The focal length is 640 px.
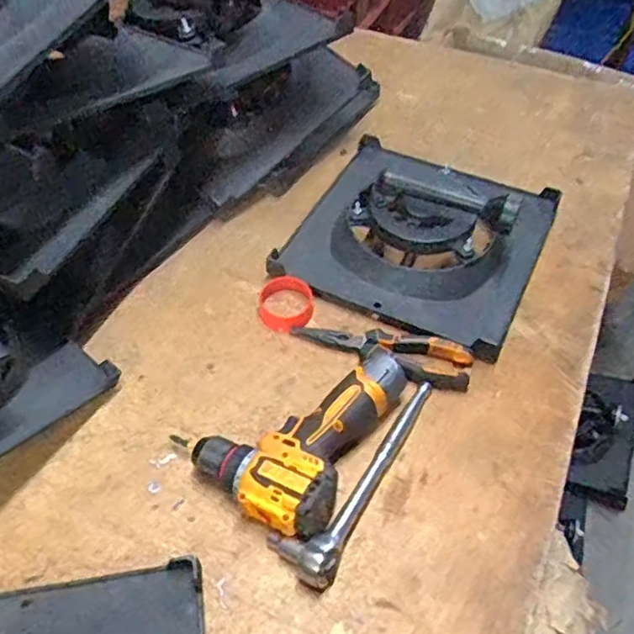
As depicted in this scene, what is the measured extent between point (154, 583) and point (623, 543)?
1189 millimetres

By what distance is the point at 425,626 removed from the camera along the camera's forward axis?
54.8 cm

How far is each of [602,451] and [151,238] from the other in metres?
1.14

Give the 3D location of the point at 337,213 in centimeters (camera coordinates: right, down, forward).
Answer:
(2.6, -13.2, 81.4)

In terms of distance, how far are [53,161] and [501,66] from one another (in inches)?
31.14

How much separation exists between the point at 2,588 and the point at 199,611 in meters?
0.18

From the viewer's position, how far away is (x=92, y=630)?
1.720 feet

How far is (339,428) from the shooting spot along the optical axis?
62.6 centimetres

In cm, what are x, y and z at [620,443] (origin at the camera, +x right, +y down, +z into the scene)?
(68.4, 28.6, 143.6)

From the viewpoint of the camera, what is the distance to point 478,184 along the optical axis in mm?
864

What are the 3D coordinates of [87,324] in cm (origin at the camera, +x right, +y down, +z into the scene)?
(-26.3, 0.8, 73.2)

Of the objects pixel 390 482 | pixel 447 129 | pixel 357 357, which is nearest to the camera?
pixel 390 482

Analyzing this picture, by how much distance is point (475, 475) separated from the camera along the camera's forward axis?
2.112 feet

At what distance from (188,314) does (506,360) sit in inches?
14.82

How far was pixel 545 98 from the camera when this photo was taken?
1020 millimetres

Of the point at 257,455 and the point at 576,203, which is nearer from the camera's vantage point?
the point at 257,455

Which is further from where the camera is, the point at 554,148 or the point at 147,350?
the point at 554,148

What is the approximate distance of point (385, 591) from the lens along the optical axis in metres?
0.57

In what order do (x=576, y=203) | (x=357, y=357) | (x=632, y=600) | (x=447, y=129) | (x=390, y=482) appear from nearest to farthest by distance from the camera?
(x=390, y=482)
(x=357, y=357)
(x=576, y=203)
(x=447, y=129)
(x=632, y=600)

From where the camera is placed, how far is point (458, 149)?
3.139 ft

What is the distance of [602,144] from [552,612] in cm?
66.3

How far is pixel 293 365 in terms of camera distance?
72.9 centimetres

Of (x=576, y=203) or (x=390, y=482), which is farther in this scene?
(x=576, y=203)
